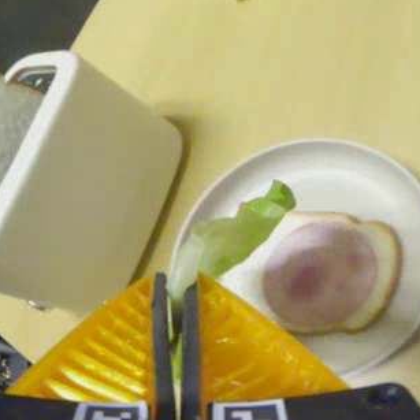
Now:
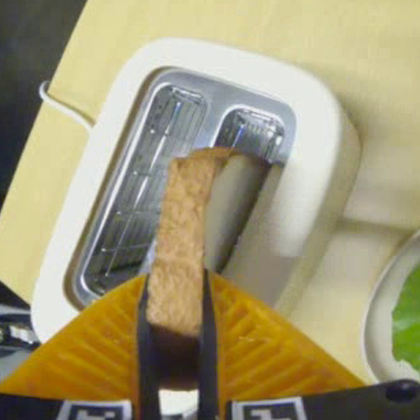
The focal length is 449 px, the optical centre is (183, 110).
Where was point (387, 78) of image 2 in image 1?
[212, 97]
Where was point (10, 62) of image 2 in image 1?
hidden
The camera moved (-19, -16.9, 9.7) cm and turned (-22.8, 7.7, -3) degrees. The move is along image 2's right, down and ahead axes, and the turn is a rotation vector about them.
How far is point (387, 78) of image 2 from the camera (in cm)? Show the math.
Match in image 1: (212, 97)
Lens distortion: too large to triangulate
Depth by eye: about 33.6 cm
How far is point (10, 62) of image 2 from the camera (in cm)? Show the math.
Match in image 1: hidden, so can't triangulate
Depth by eye: about 69.9 cm
